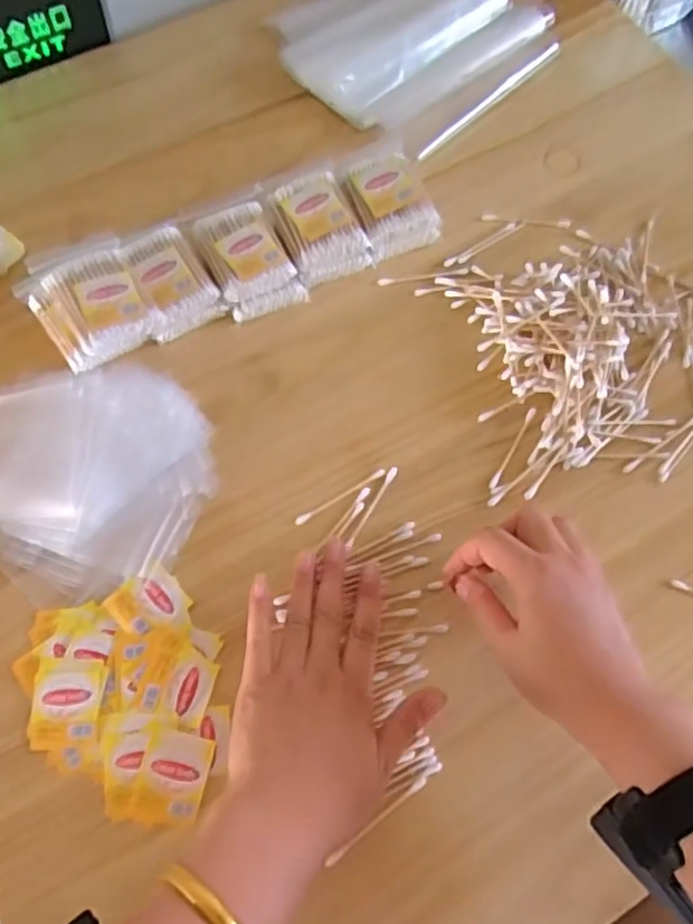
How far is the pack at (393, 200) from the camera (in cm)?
56.5
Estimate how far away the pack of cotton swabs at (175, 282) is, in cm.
53.2
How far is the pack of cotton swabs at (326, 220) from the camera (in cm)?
55.5
